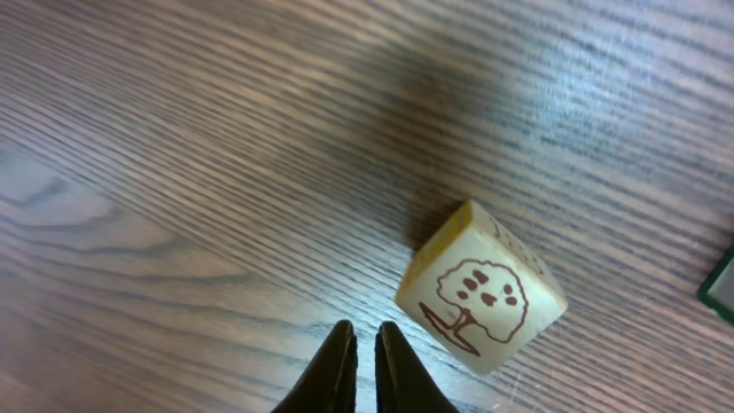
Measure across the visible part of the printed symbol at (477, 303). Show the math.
Physical span ~ 2.3 cm
Endpoints: (446, 272), (512, 337)
Span in pixels = sqrt((512 - 446)**2 + (337 - 272)**2) = 93 px
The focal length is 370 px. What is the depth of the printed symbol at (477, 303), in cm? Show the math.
Distance from the camera = focal length * physical span / span in pixels = 370 * 2.3 / 93 = 9.2 cm
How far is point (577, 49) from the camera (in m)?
0.099
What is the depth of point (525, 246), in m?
0.113
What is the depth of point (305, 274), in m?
0.135
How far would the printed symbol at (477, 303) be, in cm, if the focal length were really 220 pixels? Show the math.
Distance from the camera = focal length * physical span / span in pixels = 220 * 2.3 / 93 = 5.4 cm
